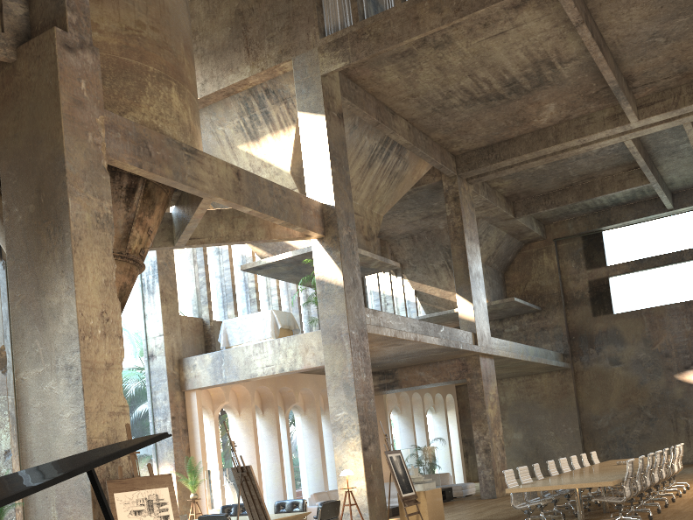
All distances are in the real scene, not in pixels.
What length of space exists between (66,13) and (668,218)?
52905 mm

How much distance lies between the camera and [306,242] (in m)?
18.1

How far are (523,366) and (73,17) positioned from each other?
64.0ft

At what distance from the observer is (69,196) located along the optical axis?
8368mm

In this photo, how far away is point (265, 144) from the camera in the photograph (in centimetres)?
1735

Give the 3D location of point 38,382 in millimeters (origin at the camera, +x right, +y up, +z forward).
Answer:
(-3357, -1322, 8203)

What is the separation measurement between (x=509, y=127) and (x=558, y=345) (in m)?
11.1

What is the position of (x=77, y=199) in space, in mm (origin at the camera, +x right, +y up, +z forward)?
(-2899, 642, 8455)

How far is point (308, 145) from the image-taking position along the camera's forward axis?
1540 cm

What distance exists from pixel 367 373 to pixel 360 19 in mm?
6608

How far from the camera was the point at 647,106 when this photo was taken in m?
19.6

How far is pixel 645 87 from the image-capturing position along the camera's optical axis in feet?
62.9

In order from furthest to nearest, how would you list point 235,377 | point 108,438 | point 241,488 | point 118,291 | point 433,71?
point 433,71
point 235,377
point 118,291
point 241,488
point 108,438

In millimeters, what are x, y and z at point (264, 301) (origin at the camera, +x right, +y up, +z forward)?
(-6538, -3323, 61659)

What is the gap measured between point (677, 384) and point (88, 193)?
77.4 feet

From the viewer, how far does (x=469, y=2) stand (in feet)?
46.4

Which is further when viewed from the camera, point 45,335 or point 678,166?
point 678,166

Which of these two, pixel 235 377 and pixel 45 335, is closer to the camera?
pixel 45 335

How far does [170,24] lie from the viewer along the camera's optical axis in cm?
1231

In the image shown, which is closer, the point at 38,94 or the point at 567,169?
the point at 38,94

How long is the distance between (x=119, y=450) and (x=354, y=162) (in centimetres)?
1767

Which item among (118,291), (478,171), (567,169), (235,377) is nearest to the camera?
(118,291)

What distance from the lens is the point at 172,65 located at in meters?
12.1
